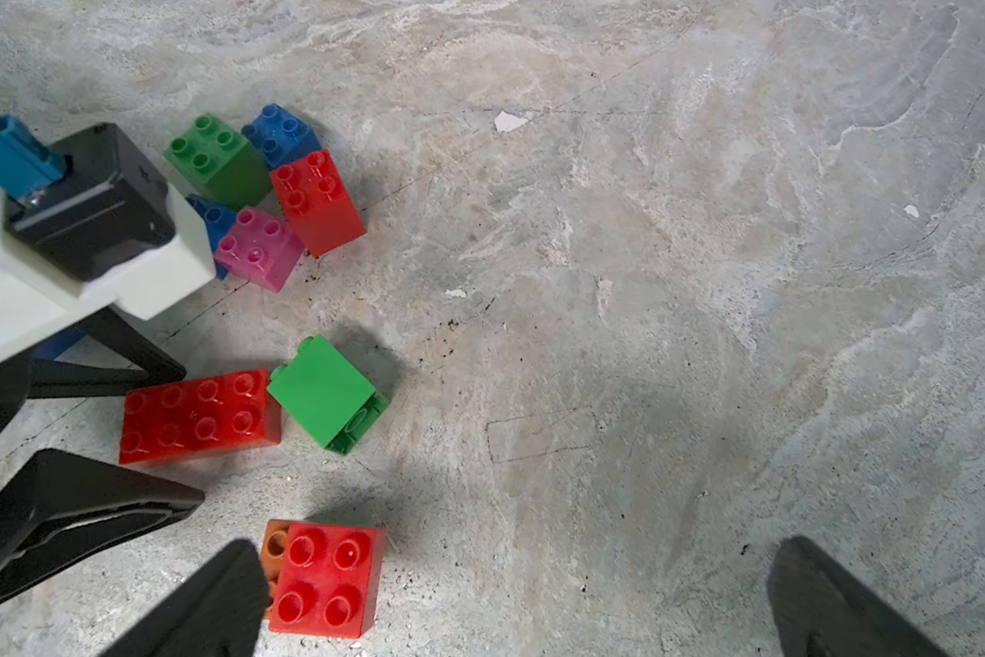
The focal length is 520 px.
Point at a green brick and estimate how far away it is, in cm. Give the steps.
Location: (213, 155)
Edges: (197, 189), (247, 142)
Span in the image = √((247 - 197)² + (189 - 142)²) = 69 px
Physical span ≈ 3.4 cm
Distance = focal length · physical span / span in the image = 520 · 3.4 / 69 = 25.6 cm
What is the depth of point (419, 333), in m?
0.28
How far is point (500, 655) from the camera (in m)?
0.22
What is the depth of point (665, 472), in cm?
25.2
